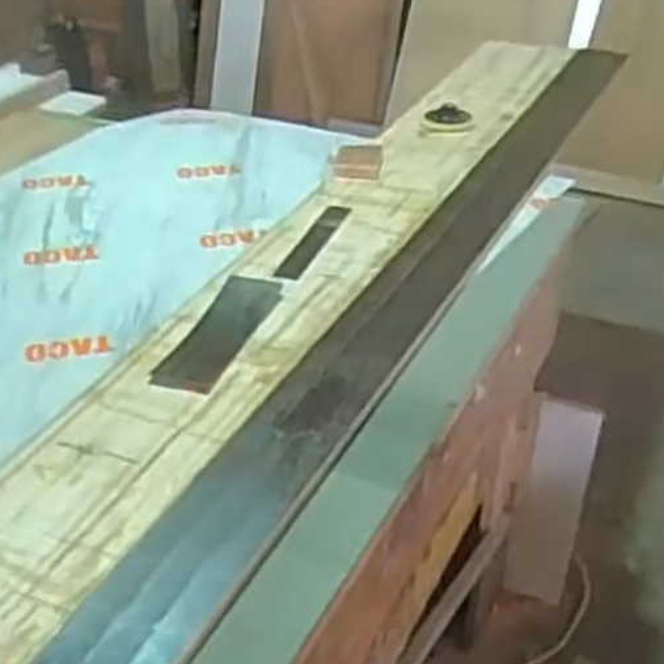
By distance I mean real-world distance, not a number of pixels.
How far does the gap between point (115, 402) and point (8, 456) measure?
0.481 feet

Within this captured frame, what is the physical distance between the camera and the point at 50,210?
5.677 feet

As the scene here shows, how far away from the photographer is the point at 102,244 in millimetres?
1627

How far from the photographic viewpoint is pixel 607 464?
2539mm

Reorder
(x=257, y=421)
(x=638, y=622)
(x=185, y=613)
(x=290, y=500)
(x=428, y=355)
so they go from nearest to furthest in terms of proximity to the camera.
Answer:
1. (x=185, y=613)
2. (x=290, y=500)
3. (x=257, y=421)
4. (x=428, y=355)
5. (x=638, y=622)

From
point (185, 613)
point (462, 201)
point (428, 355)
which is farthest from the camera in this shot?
point (462, 201)

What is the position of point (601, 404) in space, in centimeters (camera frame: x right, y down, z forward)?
(64.9, 17.8, 254.7)

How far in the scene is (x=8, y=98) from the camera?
2261 millimetres

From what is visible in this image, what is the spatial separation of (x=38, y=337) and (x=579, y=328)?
61.12 inches

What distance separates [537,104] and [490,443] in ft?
3.099

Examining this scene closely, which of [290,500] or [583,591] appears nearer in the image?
[290,500]

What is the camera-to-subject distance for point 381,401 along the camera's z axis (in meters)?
1.217

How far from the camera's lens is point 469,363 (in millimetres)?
1300

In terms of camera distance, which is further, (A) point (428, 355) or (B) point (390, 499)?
(A) point (428, 355)

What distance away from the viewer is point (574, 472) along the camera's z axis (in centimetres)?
200.2

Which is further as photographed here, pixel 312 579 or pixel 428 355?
pixel 428 355

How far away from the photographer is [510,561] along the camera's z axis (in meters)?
2.093

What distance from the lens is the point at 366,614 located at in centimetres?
109.5

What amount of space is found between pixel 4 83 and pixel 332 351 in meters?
1.356

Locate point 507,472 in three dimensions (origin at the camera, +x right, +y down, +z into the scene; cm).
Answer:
(31.0, 25.1, 184.2)

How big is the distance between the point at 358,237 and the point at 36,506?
74.4 centimetres

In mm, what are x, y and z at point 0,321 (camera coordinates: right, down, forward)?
(-467, -16, 1406)

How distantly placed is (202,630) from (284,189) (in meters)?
1.052
